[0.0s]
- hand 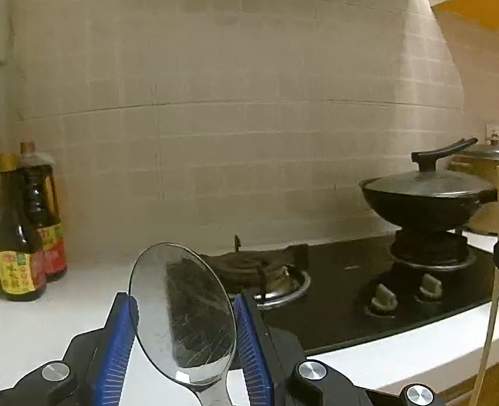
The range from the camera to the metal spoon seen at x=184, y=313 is 12.2 centimetres.
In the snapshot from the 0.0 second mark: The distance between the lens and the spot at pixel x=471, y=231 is 90.1 centimetres.
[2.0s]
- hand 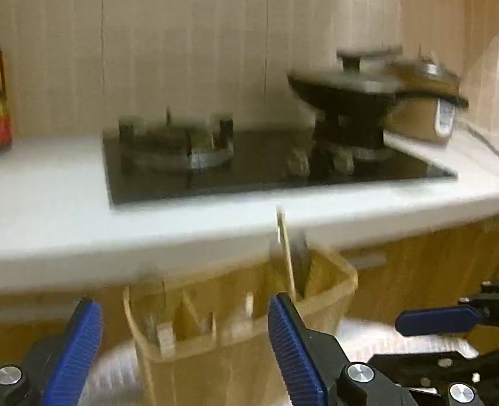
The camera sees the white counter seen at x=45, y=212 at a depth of 41.6 centimetres.
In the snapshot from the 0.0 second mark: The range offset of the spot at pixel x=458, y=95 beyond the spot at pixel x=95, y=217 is 22.9 centimetres.
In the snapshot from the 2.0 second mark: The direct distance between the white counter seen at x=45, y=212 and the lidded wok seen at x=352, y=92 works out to 59.4 centimetres.
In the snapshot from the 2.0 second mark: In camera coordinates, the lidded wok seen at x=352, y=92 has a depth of 69.0 centimetres.
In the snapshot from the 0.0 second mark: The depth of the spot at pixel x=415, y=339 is 42.3 centimetres.
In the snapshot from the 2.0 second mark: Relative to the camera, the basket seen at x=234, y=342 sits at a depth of 23.2 centimetres.
